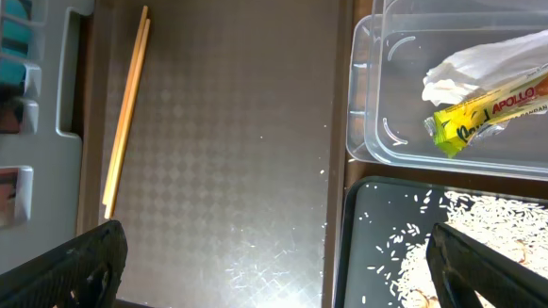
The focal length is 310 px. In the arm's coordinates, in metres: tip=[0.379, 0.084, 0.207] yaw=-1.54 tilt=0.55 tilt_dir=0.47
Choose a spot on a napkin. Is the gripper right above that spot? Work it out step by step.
Napkin: pixel (484, 58)
Going straight down, the gripper lands at: (328, 186)
Gap right in the image ≈ 0.130 m
Gap up in the image ≈ 0.111 m
Image right, in the arm's axes = (cos(yaw), sin(yaw)) = (cos(-1.54), sin(-1.54)) = (0.031, -1.000)
Image up, in the arm's axes = (-sin(yaw), cos(yaw)) = (1.000, 0.031)
Move = gap right × image right + gap up × image up = 0.130 × (0.031, -1.000) + 0.111 × (1.000, 0.031) = (0.115, -0.127) m
Goal = tip + move = (0.379, 0.084) + (0.115, -0.127) = (0.494, -0.043) m
Length of the move = √(0.115² + (-0.127)²) = 0.171 m
Lined up (within 0.02 m)? 0.171 ≥ 0.02, so no
